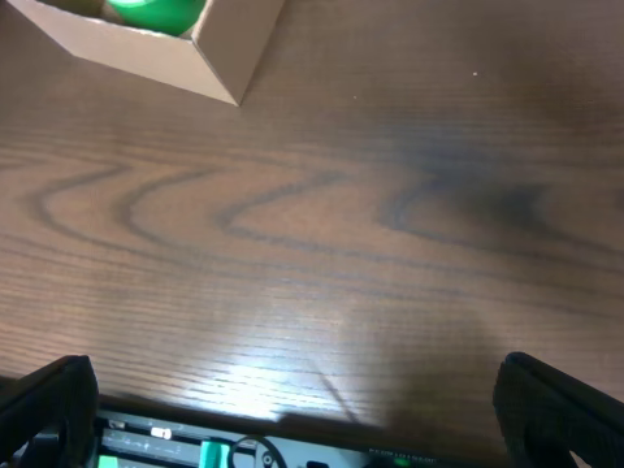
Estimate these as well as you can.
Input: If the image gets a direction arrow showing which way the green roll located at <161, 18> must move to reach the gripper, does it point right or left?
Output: right
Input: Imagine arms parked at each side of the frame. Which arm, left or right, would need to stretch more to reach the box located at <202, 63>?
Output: right
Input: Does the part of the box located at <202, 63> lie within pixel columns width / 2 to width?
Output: no
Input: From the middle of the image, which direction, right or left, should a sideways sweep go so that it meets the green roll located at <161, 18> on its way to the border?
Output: left
